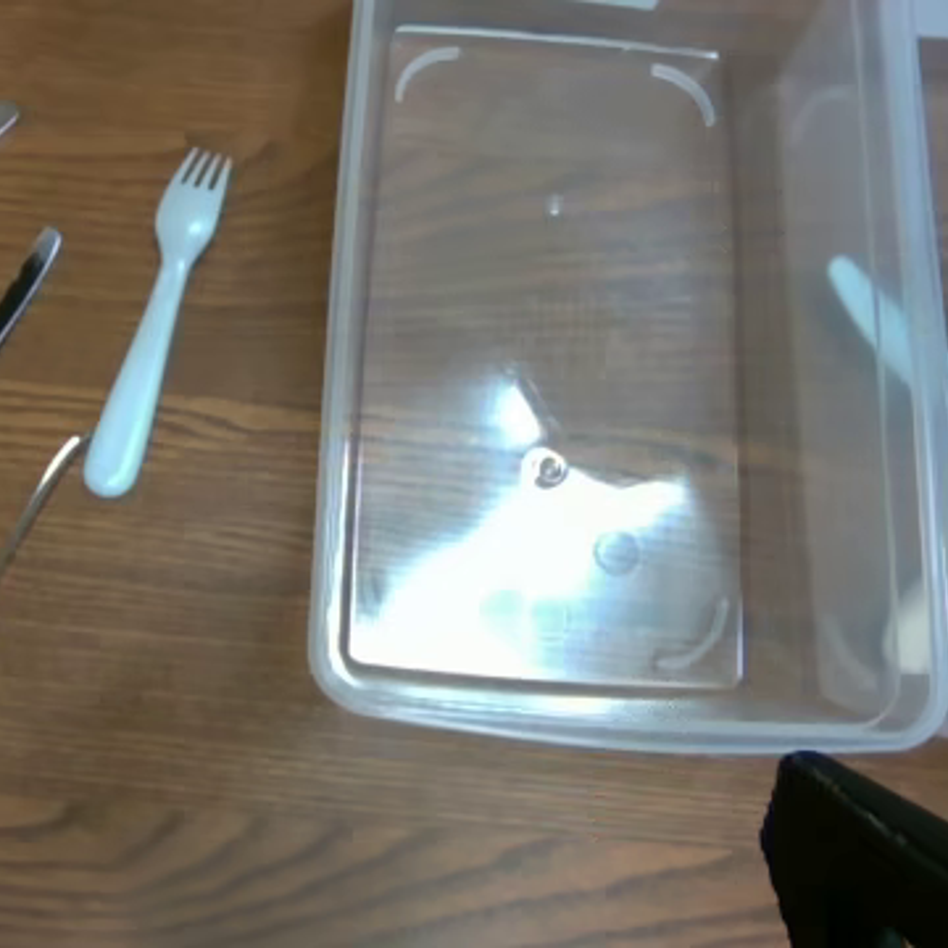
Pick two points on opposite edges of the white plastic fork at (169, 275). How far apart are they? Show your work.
Actual size: about 15.9 cm
Edges: (100, 496), (207, 154)
Size in the image = sqrt((207 - 100)^2 + (496 - 154)^2) = 358 px
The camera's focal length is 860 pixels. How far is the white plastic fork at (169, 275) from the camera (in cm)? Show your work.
Depth = focal length * actual size / size in the image = 860 * 15.9 / 358 = 38.2 cm
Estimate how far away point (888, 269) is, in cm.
27.7
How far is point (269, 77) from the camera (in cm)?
39.0
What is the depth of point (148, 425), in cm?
34.9
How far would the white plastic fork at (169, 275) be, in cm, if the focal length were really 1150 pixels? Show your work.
Depth = focal length * actual size / size in the image = 1150 * 15.9 / 358 = 51.1 cm
